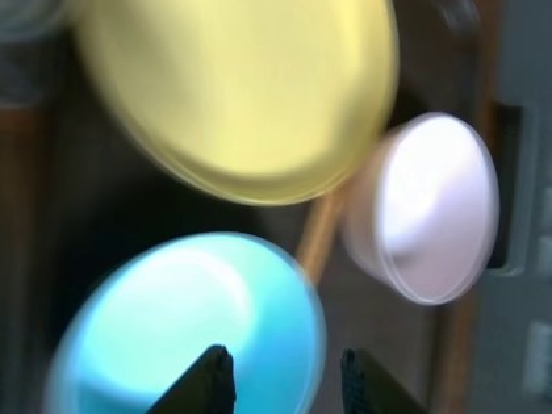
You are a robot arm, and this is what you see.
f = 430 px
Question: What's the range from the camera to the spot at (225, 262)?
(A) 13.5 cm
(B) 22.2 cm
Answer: (B) 22.2 cm

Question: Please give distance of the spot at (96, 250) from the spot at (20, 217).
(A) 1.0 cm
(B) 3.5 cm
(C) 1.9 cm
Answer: (B) 3.5 cm

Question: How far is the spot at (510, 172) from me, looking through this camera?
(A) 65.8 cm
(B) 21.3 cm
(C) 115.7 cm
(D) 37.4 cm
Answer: (D) 37.4 cm

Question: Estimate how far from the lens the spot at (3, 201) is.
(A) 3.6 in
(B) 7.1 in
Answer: (B) 7.1 in

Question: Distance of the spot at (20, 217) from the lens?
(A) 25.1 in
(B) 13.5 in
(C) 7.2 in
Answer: (C) 7.2 in

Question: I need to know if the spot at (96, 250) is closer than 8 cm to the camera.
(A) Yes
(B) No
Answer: (B) No

